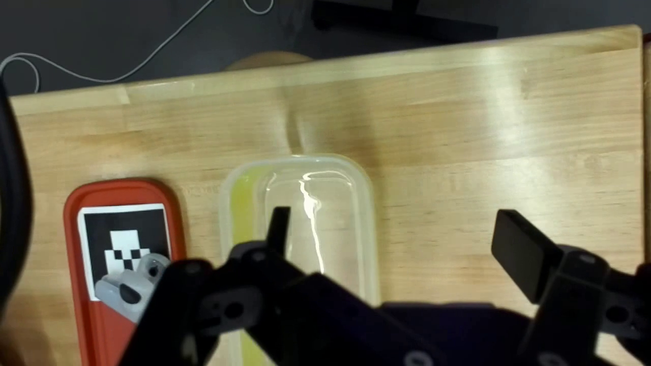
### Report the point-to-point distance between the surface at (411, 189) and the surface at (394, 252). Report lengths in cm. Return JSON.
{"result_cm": 5.8}

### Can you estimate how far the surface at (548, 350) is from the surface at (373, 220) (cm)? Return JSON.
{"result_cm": 25.7}

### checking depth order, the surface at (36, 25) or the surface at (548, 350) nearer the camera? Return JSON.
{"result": "surface at (548, 350)"}

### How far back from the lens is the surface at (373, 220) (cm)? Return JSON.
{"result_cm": 32.9}

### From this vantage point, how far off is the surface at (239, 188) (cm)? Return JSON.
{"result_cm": 29.2}

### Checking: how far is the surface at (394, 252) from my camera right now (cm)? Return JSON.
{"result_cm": 32.9}

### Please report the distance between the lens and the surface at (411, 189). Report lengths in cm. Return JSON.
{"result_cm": 32.2}

